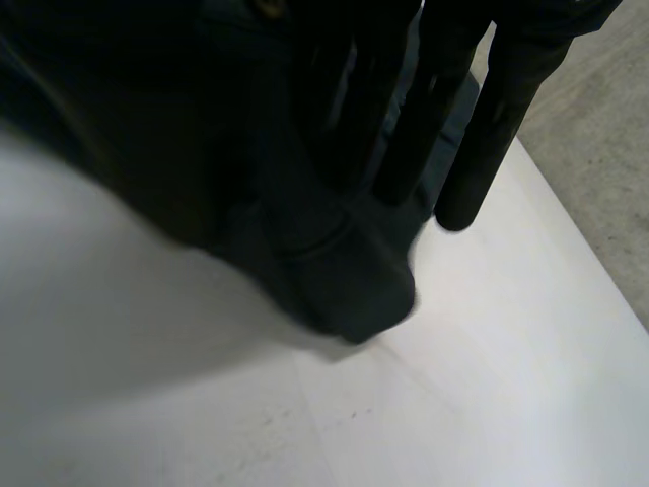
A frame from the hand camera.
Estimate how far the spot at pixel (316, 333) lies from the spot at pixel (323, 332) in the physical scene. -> 0.004m.
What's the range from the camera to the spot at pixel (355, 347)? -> 0.220m.
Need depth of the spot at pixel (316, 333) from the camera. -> 0.210m.
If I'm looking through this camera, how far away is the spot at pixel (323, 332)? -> 0.212m.
